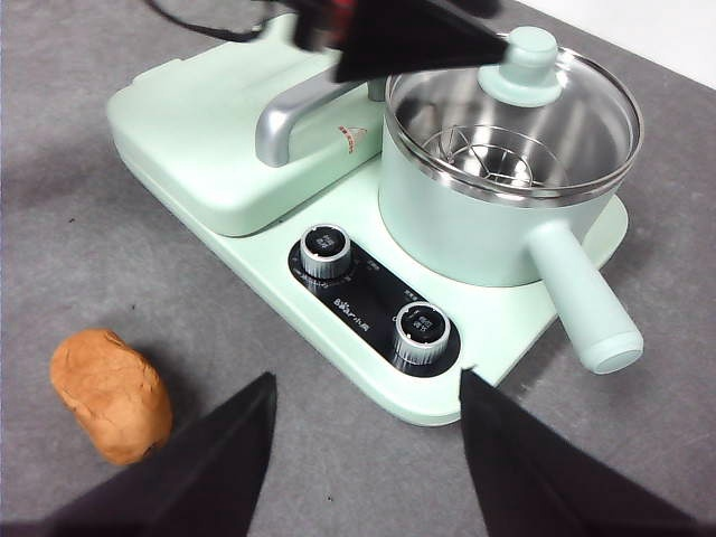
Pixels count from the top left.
<question>If the gripper were to line up with the pot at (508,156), would it shift left or right?</question>
<answer>Hmm, right.</answer>
<question>If the gripper were to line up with the lumpy orange-brown potato, would it shift left or right?</question>
<answer>Hmm, left.</answer>
<question>Along the gripper's pointing direction, would the lumpy orange-brown potato lie beyond a 29 centimetres advance?</question>
<answer>no</answer>
